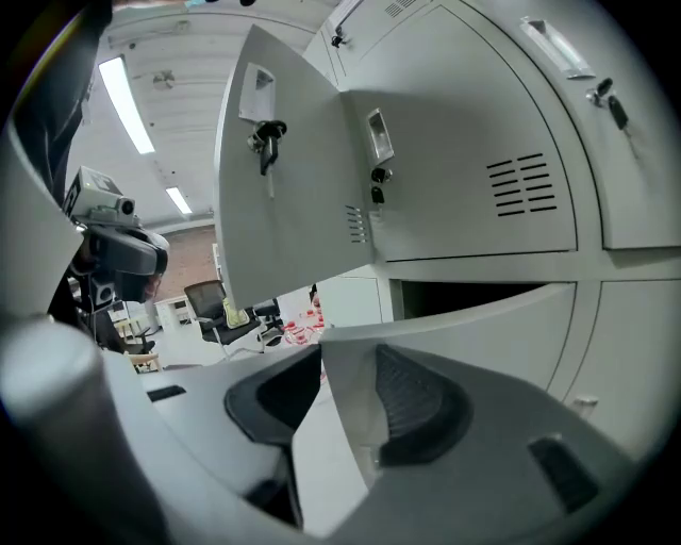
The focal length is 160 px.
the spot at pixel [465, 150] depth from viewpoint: 5.5 inches
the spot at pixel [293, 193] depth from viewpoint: 5.9 inches
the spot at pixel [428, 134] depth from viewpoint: 6.6 inches
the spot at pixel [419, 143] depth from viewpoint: 7.2 inches
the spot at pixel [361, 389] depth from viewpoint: 4.3 inches
